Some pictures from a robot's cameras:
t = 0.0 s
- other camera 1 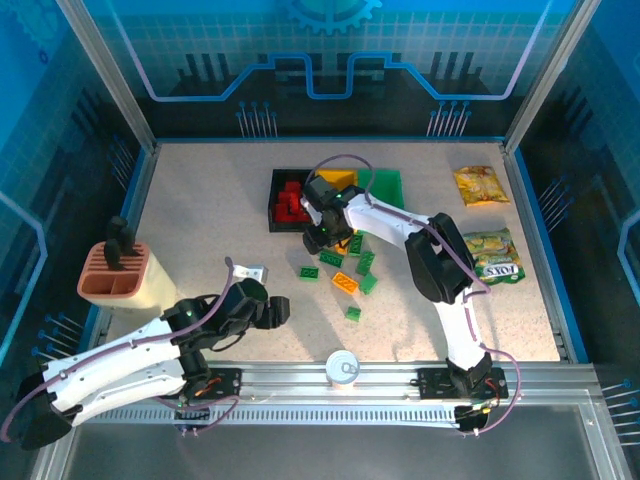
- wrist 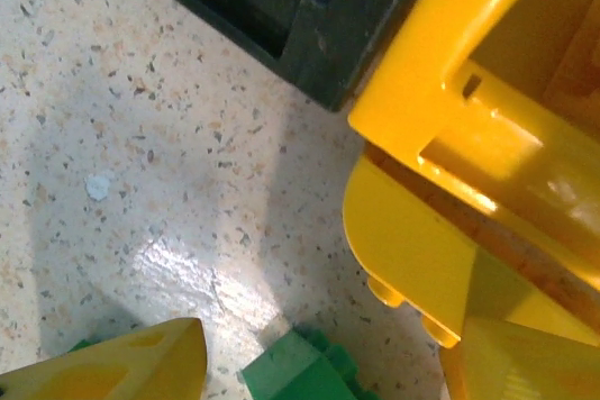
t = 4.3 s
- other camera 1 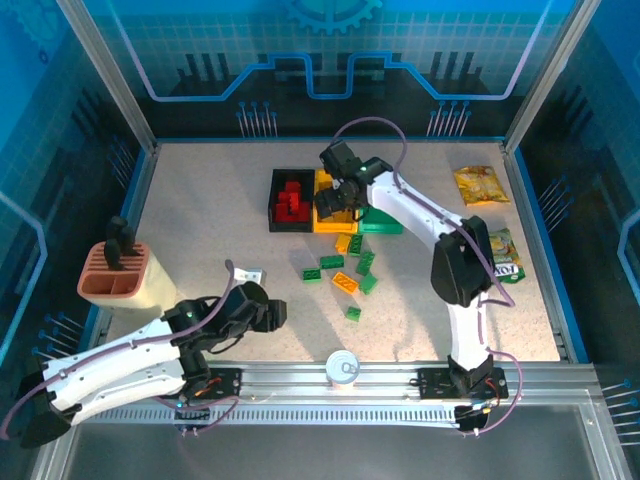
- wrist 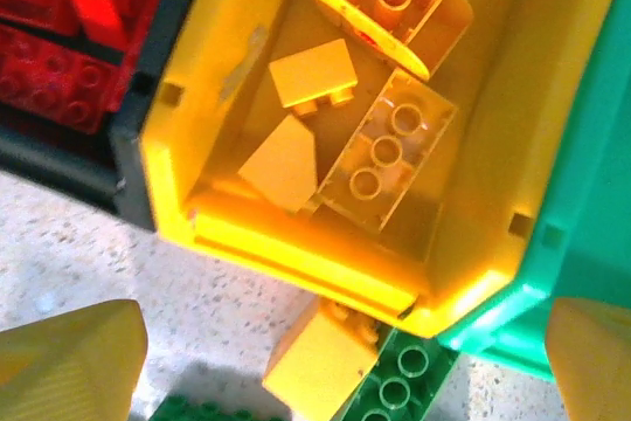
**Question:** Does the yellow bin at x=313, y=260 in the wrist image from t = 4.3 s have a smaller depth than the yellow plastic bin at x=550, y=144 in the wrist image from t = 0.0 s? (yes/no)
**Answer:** No.

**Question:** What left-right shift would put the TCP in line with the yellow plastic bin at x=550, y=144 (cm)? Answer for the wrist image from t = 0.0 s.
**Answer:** Right by 3.6 cm.

